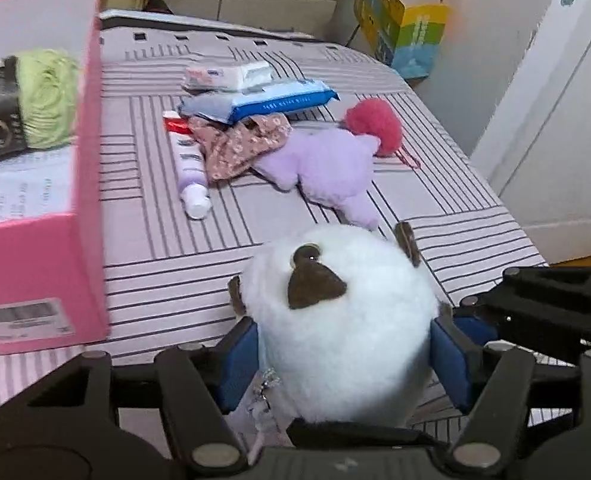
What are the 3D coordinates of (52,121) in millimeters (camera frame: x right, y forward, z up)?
(-188, 294, 87)

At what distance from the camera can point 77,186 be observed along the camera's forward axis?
0.171 metres

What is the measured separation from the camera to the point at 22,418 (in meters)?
0.064

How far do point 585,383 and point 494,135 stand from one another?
0.809 meters

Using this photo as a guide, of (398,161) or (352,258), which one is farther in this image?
(398,161)

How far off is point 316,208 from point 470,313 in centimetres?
19.9

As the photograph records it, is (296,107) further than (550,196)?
No

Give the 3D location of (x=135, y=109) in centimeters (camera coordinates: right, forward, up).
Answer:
(-15.3, 38.8, 12.0)

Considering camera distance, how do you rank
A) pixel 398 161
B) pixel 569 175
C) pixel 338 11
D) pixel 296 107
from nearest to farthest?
pixel 296 107 < pixel 398 161 < pixel 569 175 < pixel 338 11

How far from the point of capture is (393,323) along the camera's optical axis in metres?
0.137

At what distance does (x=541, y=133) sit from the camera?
0.797 metres

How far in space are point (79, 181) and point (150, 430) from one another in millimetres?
132

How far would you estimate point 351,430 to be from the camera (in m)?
0.132

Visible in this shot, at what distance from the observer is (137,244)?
0.295 m

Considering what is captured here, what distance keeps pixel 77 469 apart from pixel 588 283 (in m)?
0.184

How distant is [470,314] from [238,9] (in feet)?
3.627

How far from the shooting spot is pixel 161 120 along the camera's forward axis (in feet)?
1.266

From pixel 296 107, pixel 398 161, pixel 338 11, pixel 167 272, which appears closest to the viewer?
pixel 167 272

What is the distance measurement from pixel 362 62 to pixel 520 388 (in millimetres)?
551

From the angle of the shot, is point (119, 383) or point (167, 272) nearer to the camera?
point (119, 383)

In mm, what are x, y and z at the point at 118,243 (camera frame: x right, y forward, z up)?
(-123, 291, -3)

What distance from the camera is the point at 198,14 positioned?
1.015 m

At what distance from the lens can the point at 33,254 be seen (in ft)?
0.538
